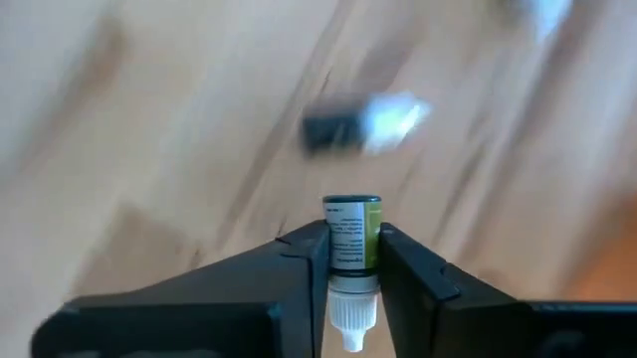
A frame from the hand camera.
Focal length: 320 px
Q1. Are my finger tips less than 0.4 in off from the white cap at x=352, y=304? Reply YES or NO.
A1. NO.

